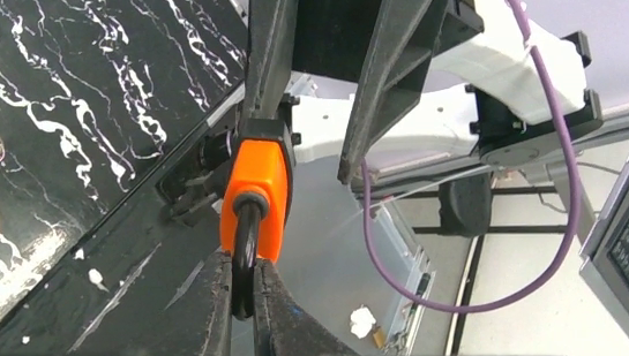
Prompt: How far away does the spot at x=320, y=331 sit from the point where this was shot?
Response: It's roughly 8.8 cm from the lens.

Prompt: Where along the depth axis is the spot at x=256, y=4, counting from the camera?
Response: Roughly 19.6 cm.

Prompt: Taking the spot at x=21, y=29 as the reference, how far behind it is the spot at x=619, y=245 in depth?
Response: The gap is 18.5 cm.

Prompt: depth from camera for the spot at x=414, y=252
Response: That's 104.8 cm.

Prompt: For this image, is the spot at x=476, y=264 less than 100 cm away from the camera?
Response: no

